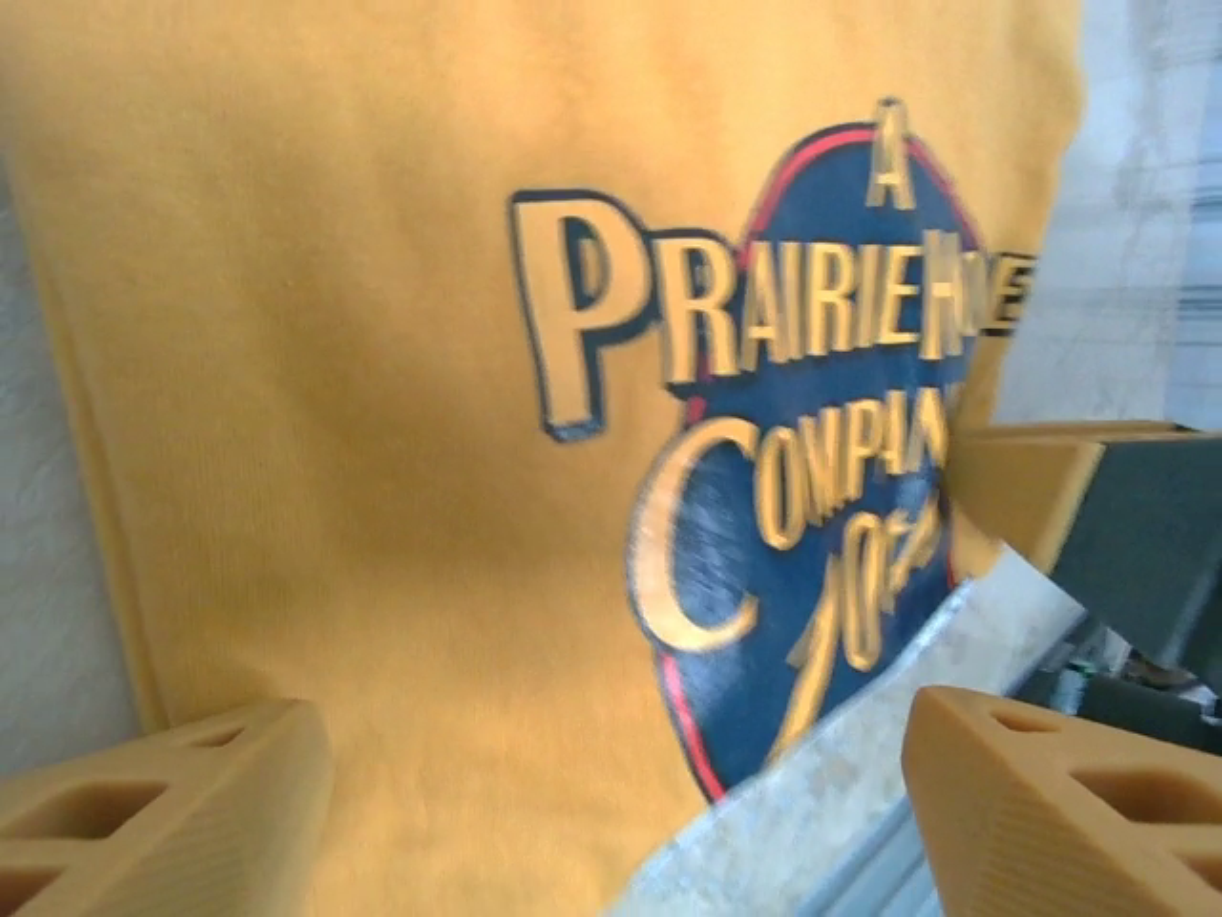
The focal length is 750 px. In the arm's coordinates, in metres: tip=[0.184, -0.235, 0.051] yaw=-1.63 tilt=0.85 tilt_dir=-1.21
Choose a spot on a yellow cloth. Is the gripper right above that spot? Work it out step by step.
Yellow cloth: pixel (363, 383)
Going straight down, the gripper lands at: (489, 666)
Error right in the image ≈ -0.018 m
Error up in the image ≈ 0.042 m
Image right, in the arm's axes = (cos(yaw), sin(yaw)) = (cos(-1.63), sin(-1.63)) = (-0.059, -0.998)
Image up, in the arm's axes = (-sin(yaw), cos(yaw)) = (0.998, -0.059)
Move = error right × image right + error up × image up = -0.018 × (-0.059, -0.998) + 0.042 × (0.998, -0.059) = (0.043, 0.015) m
New position = tip + move = (0.184, -0.235) + (0.043, 0.015) = (0.227, -0.220) m
Length of the move = √(0.043² + 0.015²) = 0.046 m
Lined up (within 0.02 m)? 0.046 ≥ 0.02, so no
